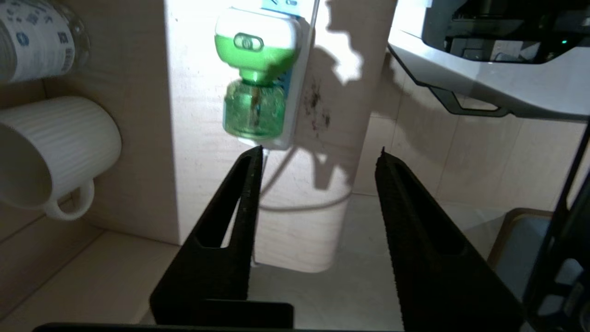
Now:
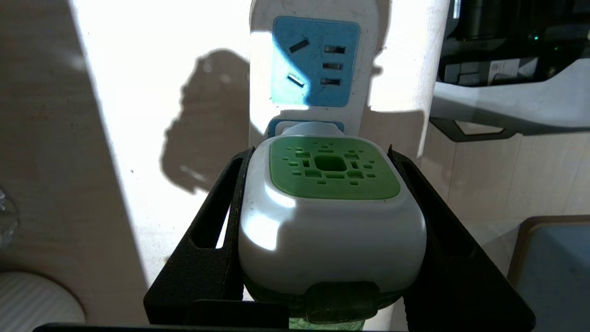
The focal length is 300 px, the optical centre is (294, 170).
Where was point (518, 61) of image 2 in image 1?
[521, 43]
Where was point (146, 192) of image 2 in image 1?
[183, 39]
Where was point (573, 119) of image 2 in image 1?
[563, 105]
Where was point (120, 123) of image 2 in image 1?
out of view
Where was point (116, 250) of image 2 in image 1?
[153, 88]
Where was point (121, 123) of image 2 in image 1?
out of view
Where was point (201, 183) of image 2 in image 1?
hidden
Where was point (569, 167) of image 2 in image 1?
[562, 166]
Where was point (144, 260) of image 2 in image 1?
[172, 99]
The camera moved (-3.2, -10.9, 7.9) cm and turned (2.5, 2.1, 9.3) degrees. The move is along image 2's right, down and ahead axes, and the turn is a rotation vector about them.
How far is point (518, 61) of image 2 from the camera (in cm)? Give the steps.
Match in image 1: (521, 43)
Lens distortion: small
With the camera's turn undone = (521, 43) rotated by (-2.5, -2.1, -9.3) degrees = (479, 29)
Parallax in x = 479 - 518 = -39 px
Pixels from centre = 479 - 294 = 185 px
Depth = (focal length × move right - pixels from centre × move ahead) / parallax = (300 × (-3.2) - 185 × 7.9) / (-39) = (-960 - 1461.5) / (-39) = -2421.5 / (-39) = 62.1 cm
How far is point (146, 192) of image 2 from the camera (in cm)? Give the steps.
Match in image 1: (183, 39)
Lens distortion: small
With the camera's turn undone = (183, 39) rotated by (-2.5, -2.1, -9.3) degrees = (154, 73)
Parallax in y = 73 - 192 = -119 px
Pixels from centre = 73 - 170 = -97 px
Depth = (focal length × move down - pixels from centre × move ahead) / parallax = (300 × (-10.9) - (-97) × 7.9) / (-119) = (-3270 - (-766.3)) / (-119) = -2503.7 / (-119) = 21.0 cm
